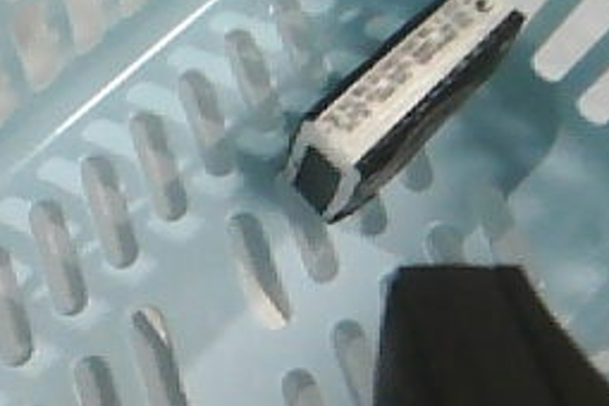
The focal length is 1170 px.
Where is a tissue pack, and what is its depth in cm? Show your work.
Location: (409, 91)
Opposite edges: (366, 60), (436, 129)
Size in the image = √((436 − 366)² + (129 − 60)²) = 98 px
True size ≈ 3.0 cm
Distance from the camera = focal length × true size / size in the image = 1170 × 3.0 / 98 = 35.8 cm
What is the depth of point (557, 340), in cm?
10.0
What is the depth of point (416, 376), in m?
0.100
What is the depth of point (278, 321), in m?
0.367
